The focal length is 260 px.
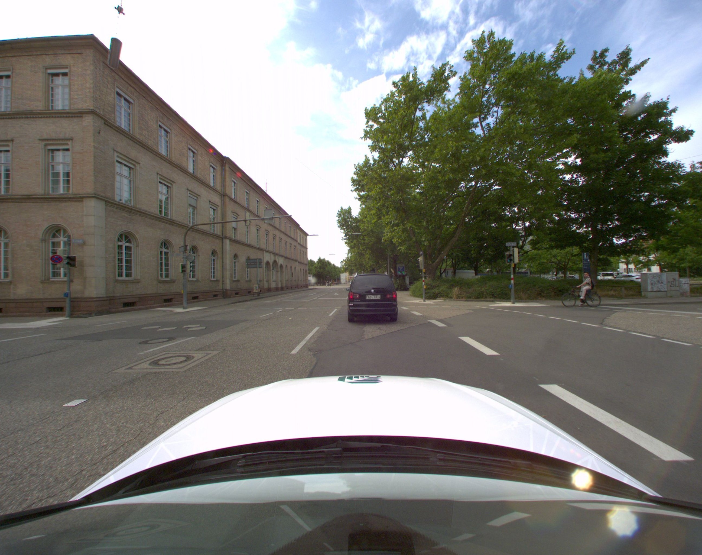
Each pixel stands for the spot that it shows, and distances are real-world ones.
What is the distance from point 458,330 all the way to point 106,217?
17.8 meters

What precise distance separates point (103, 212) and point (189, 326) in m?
9.63

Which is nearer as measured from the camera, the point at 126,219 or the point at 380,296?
the point at 380,296

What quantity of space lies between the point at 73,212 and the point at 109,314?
531 cm

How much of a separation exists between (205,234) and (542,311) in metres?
24.4

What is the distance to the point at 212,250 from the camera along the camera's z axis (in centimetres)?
2375

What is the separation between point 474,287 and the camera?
17577 mm

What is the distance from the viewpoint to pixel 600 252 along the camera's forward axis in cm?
1937

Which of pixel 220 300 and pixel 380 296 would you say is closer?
pixel 380 296

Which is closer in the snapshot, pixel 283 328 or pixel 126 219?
pixel 283 328

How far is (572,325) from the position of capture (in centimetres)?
777

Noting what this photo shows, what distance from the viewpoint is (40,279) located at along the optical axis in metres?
13.1

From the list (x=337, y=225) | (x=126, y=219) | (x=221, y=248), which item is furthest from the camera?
(x=337, y=225)

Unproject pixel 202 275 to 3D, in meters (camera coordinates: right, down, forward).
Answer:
(-12.97, -0.07, 22.19)

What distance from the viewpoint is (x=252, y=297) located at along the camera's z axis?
2811 cm

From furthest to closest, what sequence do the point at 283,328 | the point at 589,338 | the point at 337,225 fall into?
the point at 337,225
the point at 283,328
the point at 589,338

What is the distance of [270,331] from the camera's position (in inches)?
315

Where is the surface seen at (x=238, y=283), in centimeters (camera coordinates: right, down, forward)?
(-1257, 83, 2810)

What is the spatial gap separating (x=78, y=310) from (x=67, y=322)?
2.05m

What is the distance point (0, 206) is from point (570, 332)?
81.7ft

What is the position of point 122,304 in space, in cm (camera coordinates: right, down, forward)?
(-1290, 155, 1453)

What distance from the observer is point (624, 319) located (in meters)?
8.41

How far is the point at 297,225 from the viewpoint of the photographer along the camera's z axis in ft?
183
